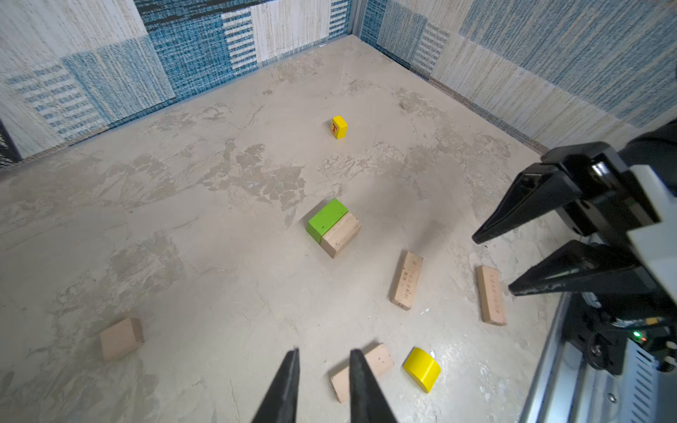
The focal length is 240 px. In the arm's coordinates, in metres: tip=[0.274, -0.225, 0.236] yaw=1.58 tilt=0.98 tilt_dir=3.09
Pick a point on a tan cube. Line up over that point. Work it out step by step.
Tan cube: pixel (120, 338)
Going straight down, the gripper lands at: (305, 345)
Offset right in the picture ≈ -0.202 m
Offset up in the picture ≈ 0.008 m
Picture right, in the arm's axes = (cos(yaw), sin(yaw)) = (cos(1.58), sin(1.58)) = (-0.009, 1.000)
Picture up, in the arm's axes = (-sin(yaw), cos(yaw)) = (-1.000, -0.009)
Move = offset right × picture right + offset up × picture up = -0.202 × (-0.009, 1.000) + 0.008 × (-1.000, -0.009) = (-0.006, -0.202) m
Target = tip + move = (0.274, -0.225) + (-0.006, -0.202) = (0.268, -0.427) m
Length of the move = √((-0.006)² + (-0.202)²) = 0.202 m
Lined up before moving (within 0.02 m)? 0.202 ≥ 0.02, so no
